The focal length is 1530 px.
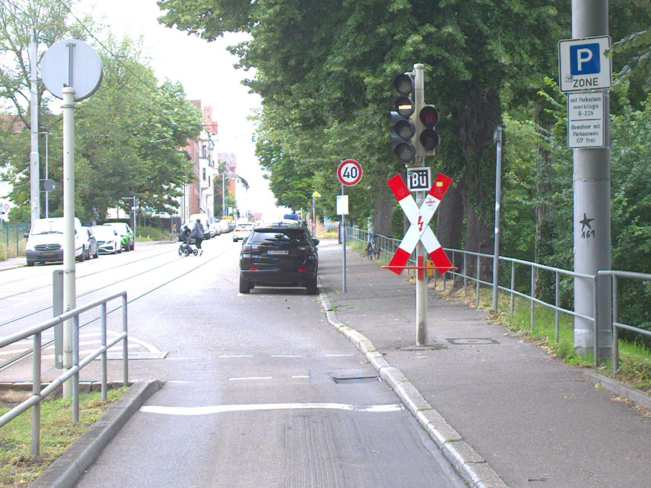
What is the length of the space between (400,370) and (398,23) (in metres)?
12.1

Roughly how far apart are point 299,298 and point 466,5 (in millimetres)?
10422

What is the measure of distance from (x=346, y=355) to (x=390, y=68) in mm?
8136

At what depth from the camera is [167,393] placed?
1507 centimetres

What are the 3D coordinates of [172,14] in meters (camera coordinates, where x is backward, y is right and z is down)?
(-31.45, -3.13, -4.69)

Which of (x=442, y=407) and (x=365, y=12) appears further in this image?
(x=365, y=12)

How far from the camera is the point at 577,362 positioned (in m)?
16.9

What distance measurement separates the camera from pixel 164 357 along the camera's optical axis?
19.6 metres

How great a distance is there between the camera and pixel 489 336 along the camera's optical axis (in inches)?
815

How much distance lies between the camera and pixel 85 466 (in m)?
9.53

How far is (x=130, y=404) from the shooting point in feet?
44.3

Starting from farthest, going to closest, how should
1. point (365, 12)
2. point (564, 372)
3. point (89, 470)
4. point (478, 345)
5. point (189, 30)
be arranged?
1. point (189, 30)
2. point (365, 12)
3. point (478, 345)
4. point (564, 372)
5. point (89, 470)

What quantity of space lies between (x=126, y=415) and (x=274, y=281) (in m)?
22.7

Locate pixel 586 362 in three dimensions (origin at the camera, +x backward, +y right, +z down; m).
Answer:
(-16.83, 2.86, 1.29)

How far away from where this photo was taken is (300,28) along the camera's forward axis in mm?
26814

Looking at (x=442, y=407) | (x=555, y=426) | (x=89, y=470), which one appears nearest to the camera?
(x=89, y=470)

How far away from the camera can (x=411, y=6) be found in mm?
24569

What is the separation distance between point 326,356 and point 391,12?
788cm

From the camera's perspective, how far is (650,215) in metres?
21.8

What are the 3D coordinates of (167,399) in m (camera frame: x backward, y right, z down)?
(-14.68, -1.52, 1.48)

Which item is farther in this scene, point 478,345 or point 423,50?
point 423,50

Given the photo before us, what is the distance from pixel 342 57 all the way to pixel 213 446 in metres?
15.5

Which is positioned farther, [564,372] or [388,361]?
[388,361]
